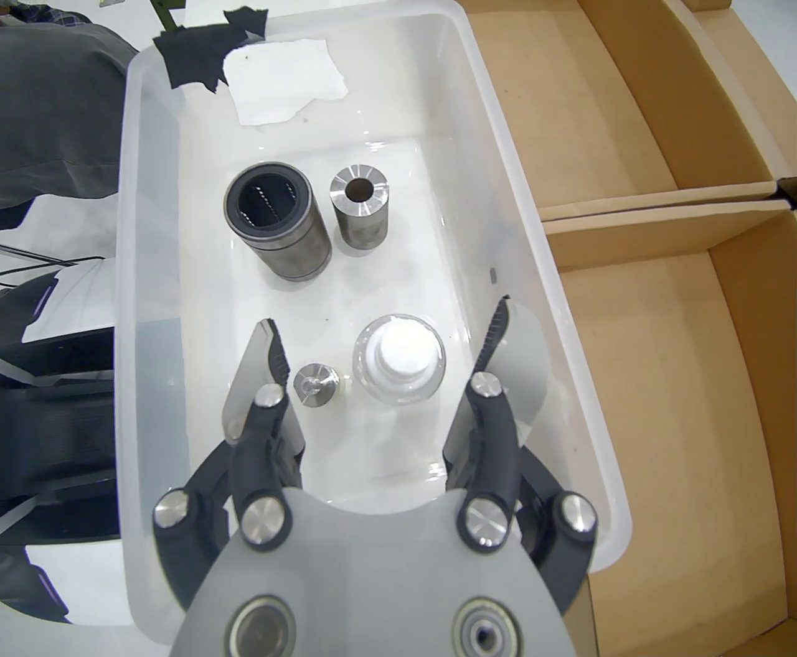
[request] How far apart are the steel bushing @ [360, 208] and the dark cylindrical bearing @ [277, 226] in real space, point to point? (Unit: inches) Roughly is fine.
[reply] 2 inches
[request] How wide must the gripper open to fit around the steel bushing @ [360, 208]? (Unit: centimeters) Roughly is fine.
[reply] Close to 3 centimeters.
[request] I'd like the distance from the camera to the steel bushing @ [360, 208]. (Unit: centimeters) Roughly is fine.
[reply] 19 centimeters from the camera.
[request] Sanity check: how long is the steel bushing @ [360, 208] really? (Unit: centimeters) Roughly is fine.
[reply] Best guess, 6 centimeters.
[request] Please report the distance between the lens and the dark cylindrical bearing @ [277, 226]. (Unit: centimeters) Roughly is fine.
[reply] The depth is 16 centimeters.
